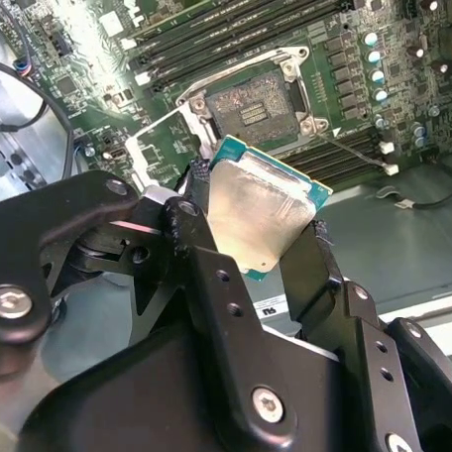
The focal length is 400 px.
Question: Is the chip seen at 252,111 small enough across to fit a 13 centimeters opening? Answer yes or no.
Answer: yes

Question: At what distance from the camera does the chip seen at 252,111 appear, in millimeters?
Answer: 296 millimeters

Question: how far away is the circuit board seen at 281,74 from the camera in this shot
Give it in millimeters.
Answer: 281 millimeters

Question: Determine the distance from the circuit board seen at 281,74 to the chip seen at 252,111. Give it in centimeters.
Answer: 3.3 centimeters

